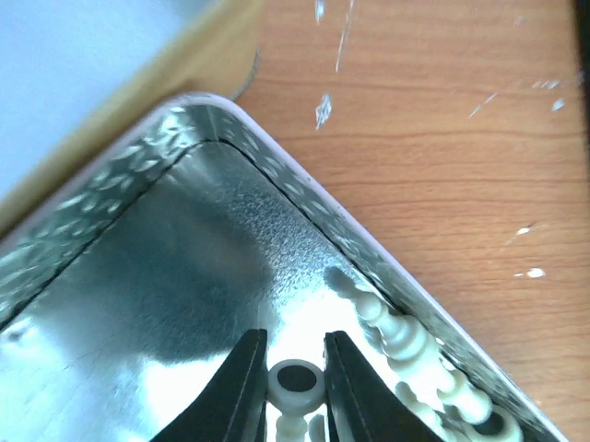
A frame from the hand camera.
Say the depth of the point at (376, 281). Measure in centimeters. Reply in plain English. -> From where the picture was taken, the point at (376, 281) is about 12.6 centimeters away.
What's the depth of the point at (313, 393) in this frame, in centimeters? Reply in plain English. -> In this image, the depth of the point at (313, 393) is roughly 8.9 centimeters.
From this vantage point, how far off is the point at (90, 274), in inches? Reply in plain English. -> The depth of the point at (90, 274) is 4.7 inches.
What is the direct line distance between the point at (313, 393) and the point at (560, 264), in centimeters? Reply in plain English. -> Measured in 3D, the distance from the point at (313, 393) to the point at (560, 264) is 12.5 centimeters.
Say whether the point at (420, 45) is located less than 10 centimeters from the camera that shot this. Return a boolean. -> false
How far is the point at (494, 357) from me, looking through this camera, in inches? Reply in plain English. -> In camera coordinates, the point at (494, 357) has a depth of 5.7 inches.
